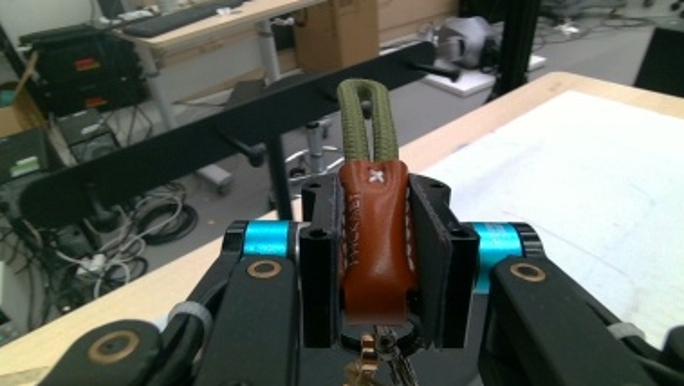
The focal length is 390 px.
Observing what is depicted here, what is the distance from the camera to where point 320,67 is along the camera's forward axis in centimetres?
246.0

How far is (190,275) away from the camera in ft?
1.28

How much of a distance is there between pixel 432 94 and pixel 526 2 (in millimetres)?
1096

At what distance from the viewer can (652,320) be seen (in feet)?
0.98

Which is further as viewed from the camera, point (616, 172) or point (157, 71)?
point (157, 71)

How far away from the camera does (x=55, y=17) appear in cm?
229.9

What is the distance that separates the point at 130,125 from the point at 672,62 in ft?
9.27

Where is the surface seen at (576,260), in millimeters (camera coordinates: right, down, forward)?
(208, 60, 350)

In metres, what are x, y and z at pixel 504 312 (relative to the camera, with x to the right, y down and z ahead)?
(0.026, 0.020, 0.064)

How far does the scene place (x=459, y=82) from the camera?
94.42 inches

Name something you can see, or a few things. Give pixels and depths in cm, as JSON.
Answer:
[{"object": "brown leather keychain", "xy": [372, 235], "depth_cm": 9.0}]

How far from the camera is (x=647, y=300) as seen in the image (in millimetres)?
313

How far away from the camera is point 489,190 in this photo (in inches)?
17.37

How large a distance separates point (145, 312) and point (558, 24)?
3750 millimetres

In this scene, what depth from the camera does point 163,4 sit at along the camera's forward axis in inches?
56.13

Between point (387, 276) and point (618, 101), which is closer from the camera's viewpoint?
point (387, 276)

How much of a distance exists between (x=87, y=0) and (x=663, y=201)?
298.7 centimetres

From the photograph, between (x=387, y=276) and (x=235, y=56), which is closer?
(x=387, y=276)
